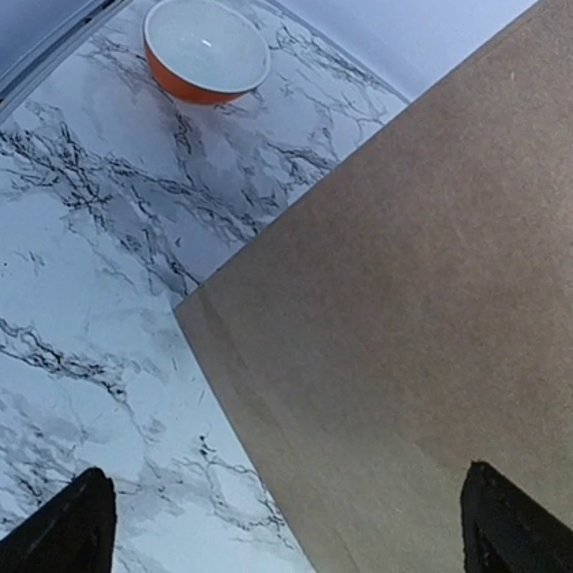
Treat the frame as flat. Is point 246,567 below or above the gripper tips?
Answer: Below
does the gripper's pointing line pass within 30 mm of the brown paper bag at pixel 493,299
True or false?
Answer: False
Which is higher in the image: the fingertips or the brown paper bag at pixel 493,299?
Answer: The brown paper bag at pixel 493,299
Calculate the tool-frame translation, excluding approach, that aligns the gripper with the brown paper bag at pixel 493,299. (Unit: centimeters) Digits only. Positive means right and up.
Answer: (6, 2)
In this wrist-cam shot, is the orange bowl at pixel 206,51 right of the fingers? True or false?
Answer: False
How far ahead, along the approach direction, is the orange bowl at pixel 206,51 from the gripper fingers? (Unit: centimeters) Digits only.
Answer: 38
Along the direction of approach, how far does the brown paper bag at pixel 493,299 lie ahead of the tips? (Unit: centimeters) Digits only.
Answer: 5
